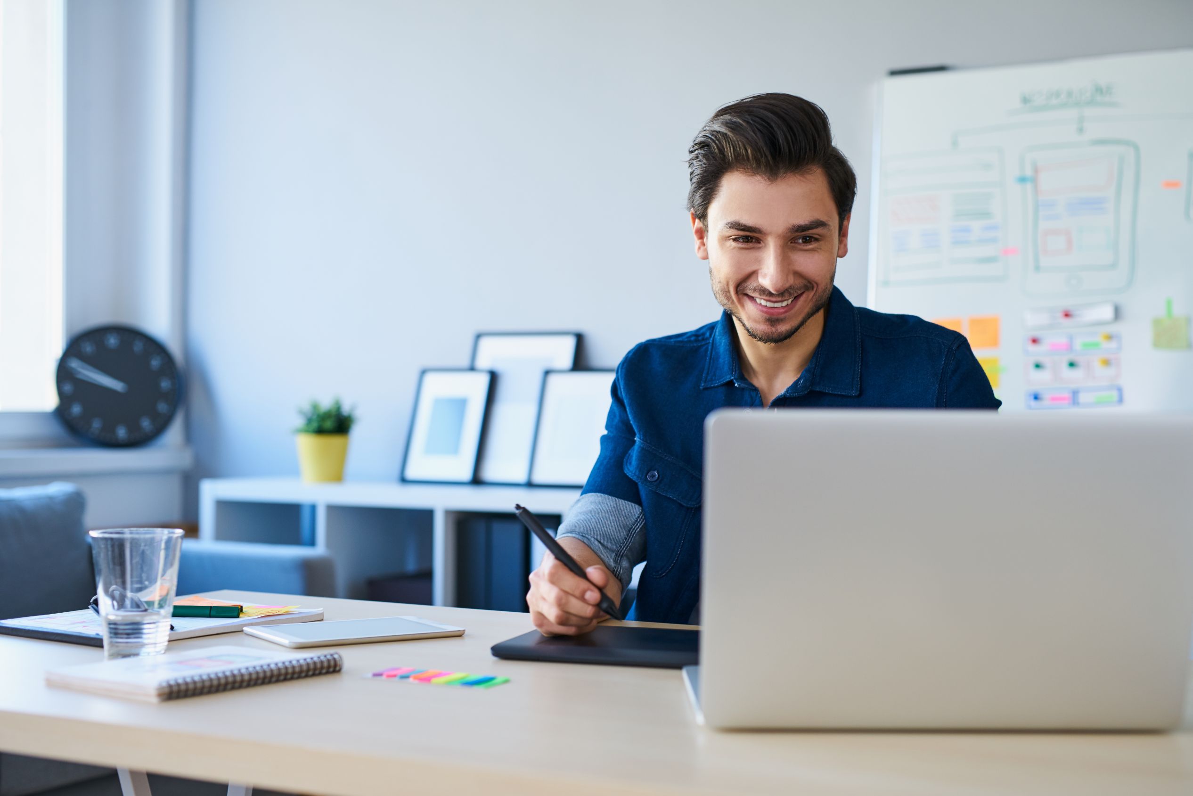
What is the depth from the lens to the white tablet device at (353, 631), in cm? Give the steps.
Opposite edges: (260, 638), (451, 625)
Real size across the line of sight ≈ 20.3 cm
Size in the image = √((451 - 260)² + (638 - 625)²) = 191 px
Focal length ≈ 1030 px
Depth = focal length × real size / size in the image = 1030 × 20.3 / 191 = 109.5 cm
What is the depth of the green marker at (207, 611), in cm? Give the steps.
Opposite edges: (172, 611), (242, 611)
Real size across the line of sight ≈ 7.9 cm
Size in the image = 242 - 172 = 70 px
Depth = focal length × real size / size in the image = 1030 × 7.9 / 70 = 116.2 cm
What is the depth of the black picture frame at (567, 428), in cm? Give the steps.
Opposite edges: (579, 370), (562, 486)
Real size across the line of sight ≈ 32.0 cm
Size in the image = √((579 - 562)² + (486 - 370)²) = 117 px
Depth = focal length × real size / size in the image = 1030 × 32.0 / 117 = 281.7 cm
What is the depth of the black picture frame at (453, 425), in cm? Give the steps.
Opposite edges: (457, 369), (436, 482)
Real size across the line of sight ≈ 33.2 cm
Size in the image = √((457 - 436)² + (482 - 369)²) = 115 px
Depth = focal length × real size / size in the image = 1030 × 33.2 / 115 = 297.4 cm
